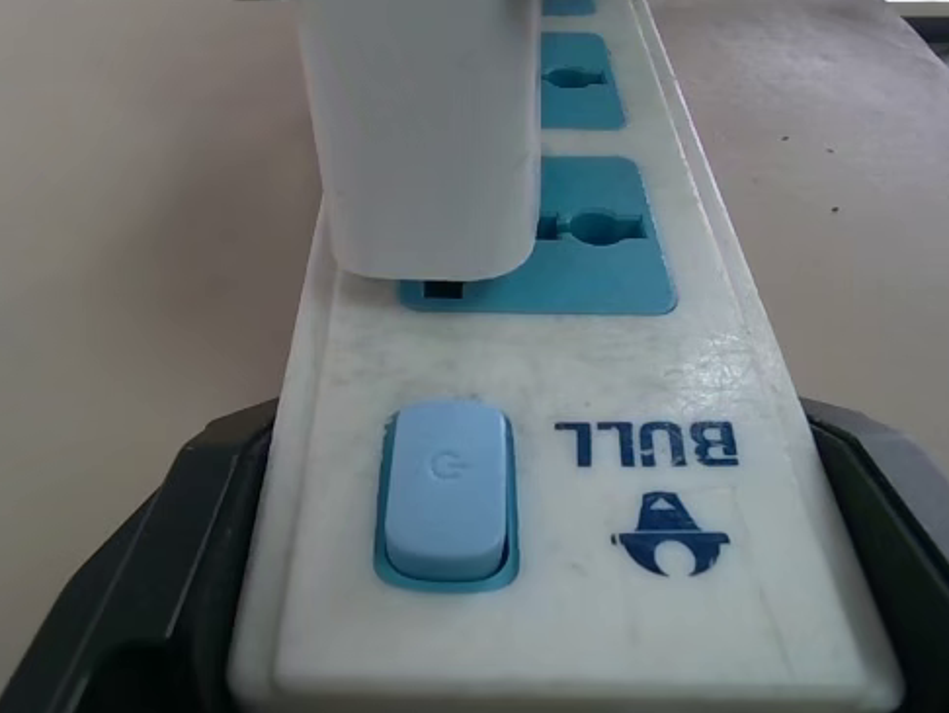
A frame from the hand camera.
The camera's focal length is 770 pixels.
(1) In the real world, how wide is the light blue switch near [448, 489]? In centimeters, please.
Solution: 1.3 centimeters.
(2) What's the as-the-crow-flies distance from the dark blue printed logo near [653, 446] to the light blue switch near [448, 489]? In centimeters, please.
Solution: 2.3 centimeters.
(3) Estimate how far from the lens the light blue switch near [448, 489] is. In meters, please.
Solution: 0.073 meters.
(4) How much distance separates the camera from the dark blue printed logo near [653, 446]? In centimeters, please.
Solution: 8.0 centimeters.
